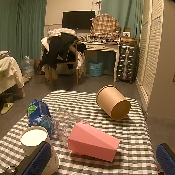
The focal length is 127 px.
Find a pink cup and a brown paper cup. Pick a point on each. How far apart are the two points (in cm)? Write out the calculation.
Pink cup: pixel (93, 143), depth ≈ 23.3 cm
Brown paper cup: pixel (113, 105), depth ≈ 36.0 cm
Offset across the image ≈ 8.9 cm
Depth offset = 36.0 − 23.3 = 12.7 cm
Straight-line distance = √(offset across the image² + depth offset²) = √(8.9² + 12.7²) = 15.5 cm
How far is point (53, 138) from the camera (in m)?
0.298
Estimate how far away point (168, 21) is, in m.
0.871
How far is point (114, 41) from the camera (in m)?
2.098
